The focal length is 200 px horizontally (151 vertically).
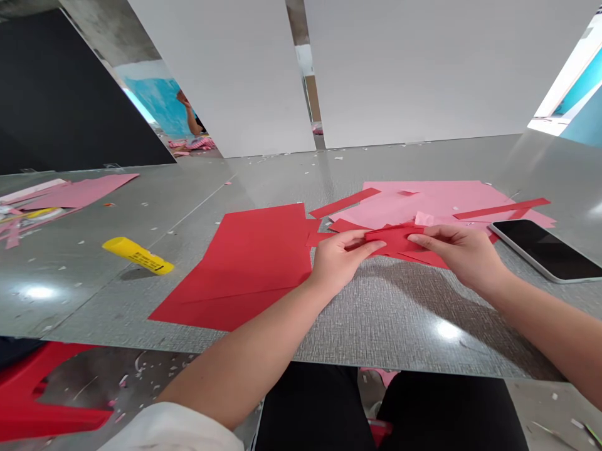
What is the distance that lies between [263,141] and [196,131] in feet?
3.455

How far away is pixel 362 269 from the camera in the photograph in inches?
12.31

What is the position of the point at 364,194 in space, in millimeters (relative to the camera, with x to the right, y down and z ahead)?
(169, -107, 502)

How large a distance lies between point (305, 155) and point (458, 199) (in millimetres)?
650

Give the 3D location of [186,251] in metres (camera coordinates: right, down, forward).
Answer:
(-0.235, 0.073, 0.451)

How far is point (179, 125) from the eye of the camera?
4767 millimetres

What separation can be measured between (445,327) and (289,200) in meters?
0.468

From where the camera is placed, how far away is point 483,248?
0.602 feet

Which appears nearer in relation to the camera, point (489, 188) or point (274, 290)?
point (274, 290)

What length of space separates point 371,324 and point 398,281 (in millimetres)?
90

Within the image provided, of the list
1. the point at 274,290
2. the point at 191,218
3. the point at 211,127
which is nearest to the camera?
the point at 274,290

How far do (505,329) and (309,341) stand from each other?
23.7 cm

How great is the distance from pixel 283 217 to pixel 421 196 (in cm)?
34.0

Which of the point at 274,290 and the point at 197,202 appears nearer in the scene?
the point at 274,290

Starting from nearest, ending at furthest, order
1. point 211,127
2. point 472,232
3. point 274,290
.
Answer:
point 472,232 → point 274,290 → point 211,127

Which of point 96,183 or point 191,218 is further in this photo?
point 96,183

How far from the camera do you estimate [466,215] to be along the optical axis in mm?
358

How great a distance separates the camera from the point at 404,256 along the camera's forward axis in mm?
311

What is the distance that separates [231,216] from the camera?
1.759 feet

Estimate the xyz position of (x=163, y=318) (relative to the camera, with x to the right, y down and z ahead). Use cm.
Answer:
(-20.1, 18.3, 32.4)

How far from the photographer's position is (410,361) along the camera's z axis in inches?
7.87

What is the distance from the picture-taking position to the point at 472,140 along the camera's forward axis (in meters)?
0.699

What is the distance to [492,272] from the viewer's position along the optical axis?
17.3 centimetres
